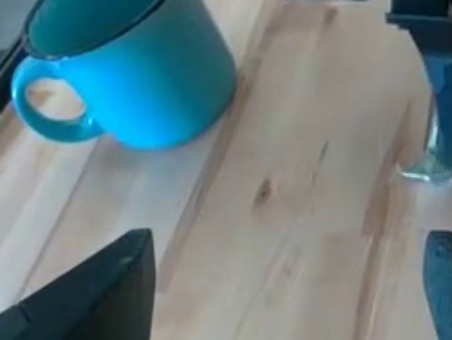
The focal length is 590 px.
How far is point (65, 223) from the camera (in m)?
0.38
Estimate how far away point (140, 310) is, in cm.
9.3
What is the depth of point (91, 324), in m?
0.07
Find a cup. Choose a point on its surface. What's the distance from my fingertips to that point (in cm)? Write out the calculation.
Where the fingertips would meet: pixel (293, 256), depth ≈ 11.0 cm
Cup: pixel (122, 37), depth ≈ 31.1 cm
Ahead = object depth - fingertip depth = 31.1 - 11.0 = 20.1 cm
Right of the fingertips ≈ -7.2 cm
Down from the fingertips ≈ -8.1 cm
Straight-line distance = sqrt(ahead^2 + right^2 + down^2) = sqrt(20.1^2 + (-7.2)^2 + (-8.1)^2) = 22.8 cm
